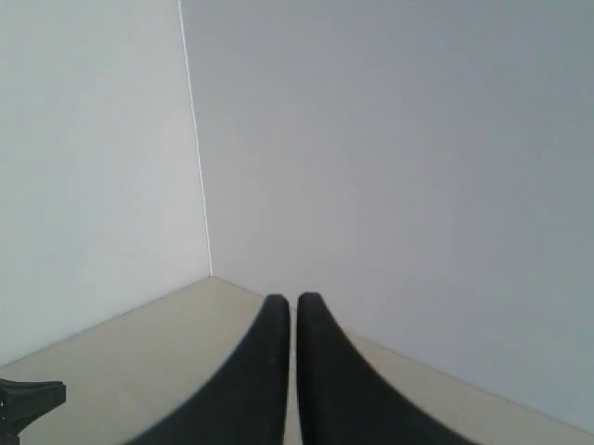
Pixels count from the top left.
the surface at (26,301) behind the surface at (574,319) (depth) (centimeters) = 27
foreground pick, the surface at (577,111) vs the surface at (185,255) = surface at (577,111)
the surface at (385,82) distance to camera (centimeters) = 72
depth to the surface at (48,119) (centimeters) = 86
